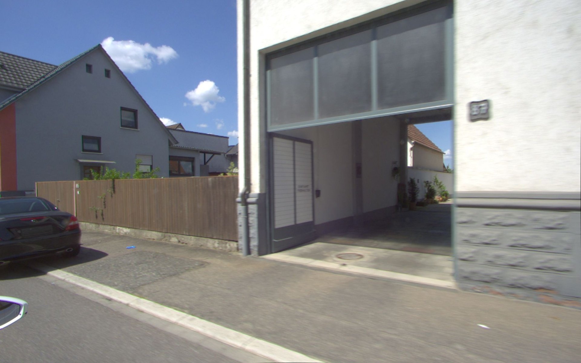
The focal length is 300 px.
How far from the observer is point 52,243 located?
5533 mm

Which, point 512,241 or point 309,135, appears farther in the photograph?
point 309,135

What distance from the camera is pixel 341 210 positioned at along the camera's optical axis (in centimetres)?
929

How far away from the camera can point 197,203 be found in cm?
707

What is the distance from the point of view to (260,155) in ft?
19.7

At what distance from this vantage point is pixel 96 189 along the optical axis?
972 centimetres

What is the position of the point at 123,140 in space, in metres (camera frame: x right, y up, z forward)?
(-10.94, 2.90, 19.45)

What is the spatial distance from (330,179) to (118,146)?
16.3m

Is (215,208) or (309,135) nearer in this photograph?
(215,208)

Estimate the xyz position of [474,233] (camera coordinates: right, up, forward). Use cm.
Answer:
(240, -58, 388)

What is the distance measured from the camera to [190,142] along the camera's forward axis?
34.0 m

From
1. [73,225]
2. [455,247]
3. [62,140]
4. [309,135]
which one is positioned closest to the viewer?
[73,225]

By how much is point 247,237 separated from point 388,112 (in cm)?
348

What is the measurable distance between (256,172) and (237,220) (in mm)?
1115

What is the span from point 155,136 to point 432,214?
726 inches

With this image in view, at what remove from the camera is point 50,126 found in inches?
644

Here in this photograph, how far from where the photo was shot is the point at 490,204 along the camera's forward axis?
3.78 meters

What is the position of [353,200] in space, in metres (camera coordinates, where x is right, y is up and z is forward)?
(2.08, -0.41, 9.88)

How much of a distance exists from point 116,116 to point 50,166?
4.73 metres

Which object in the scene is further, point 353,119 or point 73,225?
point 73,225

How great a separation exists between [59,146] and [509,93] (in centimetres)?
2042

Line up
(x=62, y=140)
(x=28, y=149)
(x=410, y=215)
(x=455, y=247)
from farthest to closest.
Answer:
(x=62, y=140)
(x=28, y=149)
(x=410, y=215)
(x=455, y=247)

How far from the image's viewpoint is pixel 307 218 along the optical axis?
7308 mm
